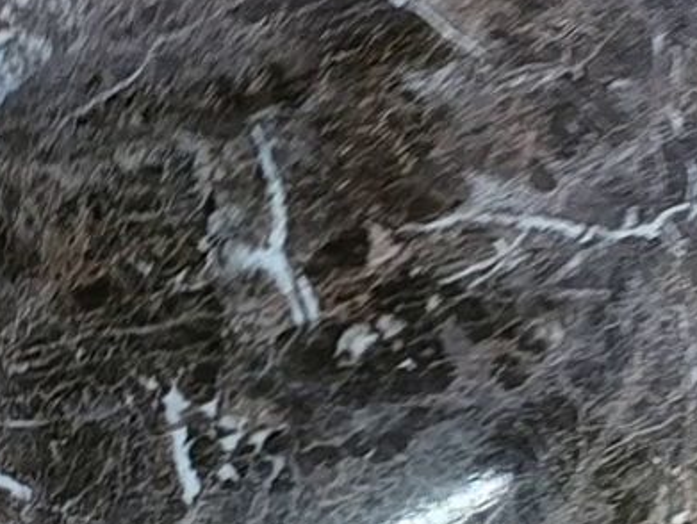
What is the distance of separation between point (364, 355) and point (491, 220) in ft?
0.251

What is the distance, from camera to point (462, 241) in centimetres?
23.6

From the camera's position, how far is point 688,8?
318 millimetres

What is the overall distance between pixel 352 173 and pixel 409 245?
0.034 m

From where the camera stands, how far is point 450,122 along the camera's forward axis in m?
0.238

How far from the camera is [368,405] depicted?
0.216 meters

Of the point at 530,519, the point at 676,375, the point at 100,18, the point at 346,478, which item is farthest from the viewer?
the point at 676,375

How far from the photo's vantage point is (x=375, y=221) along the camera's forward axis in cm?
22.2

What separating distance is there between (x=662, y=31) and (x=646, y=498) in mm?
254

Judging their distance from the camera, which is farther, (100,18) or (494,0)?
(494,0)

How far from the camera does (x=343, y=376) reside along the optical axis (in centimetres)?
21.3

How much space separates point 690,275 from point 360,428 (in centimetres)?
20.4

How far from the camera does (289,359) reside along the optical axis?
8.10 inches

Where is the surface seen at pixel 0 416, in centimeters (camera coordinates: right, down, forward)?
(-10.9, 4.7, 16.7)

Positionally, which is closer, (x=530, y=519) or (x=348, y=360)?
(x=348, y=360)

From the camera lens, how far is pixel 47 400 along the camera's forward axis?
6.82 inches

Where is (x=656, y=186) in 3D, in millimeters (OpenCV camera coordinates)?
(158, -41, 287)

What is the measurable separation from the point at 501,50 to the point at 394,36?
5.3 cm

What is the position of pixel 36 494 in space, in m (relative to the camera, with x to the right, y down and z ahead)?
(-0.100, 0.074, 0.169)

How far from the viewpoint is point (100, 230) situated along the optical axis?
184mm

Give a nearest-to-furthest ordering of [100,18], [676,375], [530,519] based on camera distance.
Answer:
[100,18], [530,519], [676,375]

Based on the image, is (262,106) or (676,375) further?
(676,375)

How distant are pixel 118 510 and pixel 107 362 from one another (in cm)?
5.0
